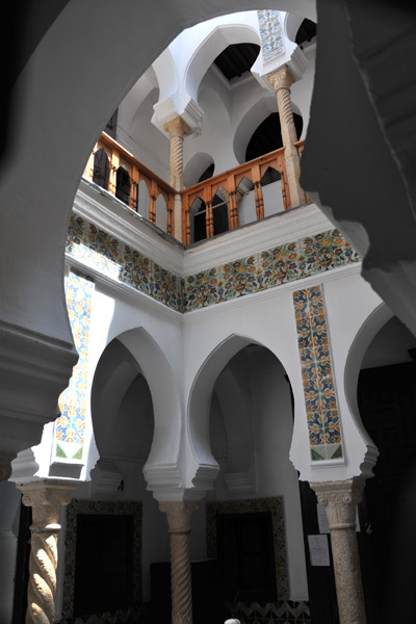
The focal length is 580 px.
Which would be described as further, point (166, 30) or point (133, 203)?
point (133, 203)

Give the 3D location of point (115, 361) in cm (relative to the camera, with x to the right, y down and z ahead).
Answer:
(-117, 63, 732)

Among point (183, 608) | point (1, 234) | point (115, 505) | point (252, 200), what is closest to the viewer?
point (1, 234)

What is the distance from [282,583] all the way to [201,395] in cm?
293

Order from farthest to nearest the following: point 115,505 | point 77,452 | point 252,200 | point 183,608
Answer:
1. point 252,200
2. point 115,505
3. point 183,608
4. point 77,452

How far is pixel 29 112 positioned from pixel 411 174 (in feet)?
4.38

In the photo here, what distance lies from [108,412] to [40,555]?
3.21 metres

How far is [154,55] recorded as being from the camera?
200 centimetres

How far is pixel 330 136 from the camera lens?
1056 millimetres

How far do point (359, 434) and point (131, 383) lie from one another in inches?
150

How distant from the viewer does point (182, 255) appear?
6383mm

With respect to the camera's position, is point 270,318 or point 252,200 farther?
point 252,200

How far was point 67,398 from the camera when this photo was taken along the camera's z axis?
180 inches

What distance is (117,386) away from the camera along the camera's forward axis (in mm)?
7578

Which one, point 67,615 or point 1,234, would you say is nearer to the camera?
point 1,234

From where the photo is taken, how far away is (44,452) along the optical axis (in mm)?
4305

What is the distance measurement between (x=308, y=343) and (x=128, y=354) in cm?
253

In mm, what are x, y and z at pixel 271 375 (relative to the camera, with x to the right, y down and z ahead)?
(909, 909, 8203)

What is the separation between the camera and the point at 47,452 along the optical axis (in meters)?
4.33

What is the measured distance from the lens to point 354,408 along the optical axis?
5.18m

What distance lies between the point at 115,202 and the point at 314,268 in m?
2.00

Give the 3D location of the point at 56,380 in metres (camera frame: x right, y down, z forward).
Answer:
(-0.53, 0.24, 2.03)

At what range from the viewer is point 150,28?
6.26ft
